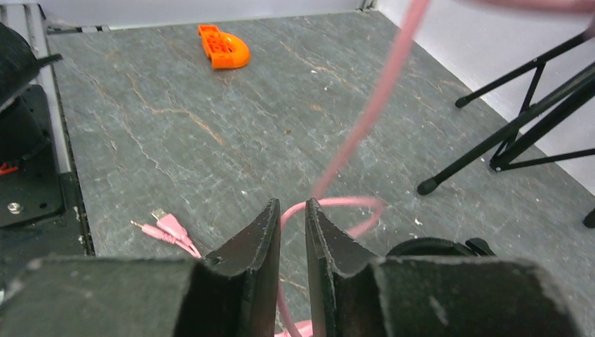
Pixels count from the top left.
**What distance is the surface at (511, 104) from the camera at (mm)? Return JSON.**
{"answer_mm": 597}

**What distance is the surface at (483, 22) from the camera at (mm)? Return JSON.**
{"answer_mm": 604}

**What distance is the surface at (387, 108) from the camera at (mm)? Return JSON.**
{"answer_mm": 529}

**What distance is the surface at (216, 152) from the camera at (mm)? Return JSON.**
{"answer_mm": 393}

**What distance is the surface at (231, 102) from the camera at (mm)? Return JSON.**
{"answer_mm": 455}

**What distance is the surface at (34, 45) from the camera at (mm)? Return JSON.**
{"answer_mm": 442}

